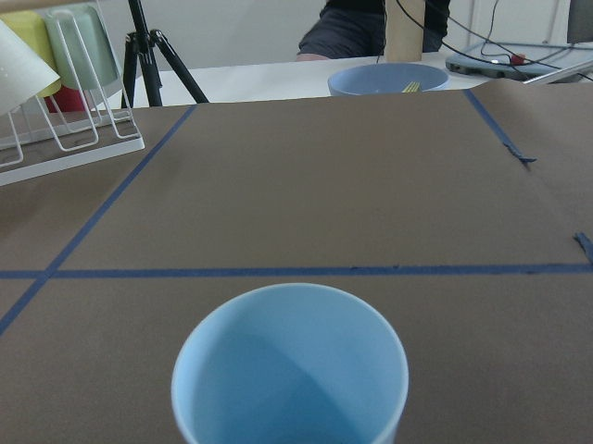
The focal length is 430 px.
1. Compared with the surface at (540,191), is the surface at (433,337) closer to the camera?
yep
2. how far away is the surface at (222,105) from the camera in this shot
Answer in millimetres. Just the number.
641
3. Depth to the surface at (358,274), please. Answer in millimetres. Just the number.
301
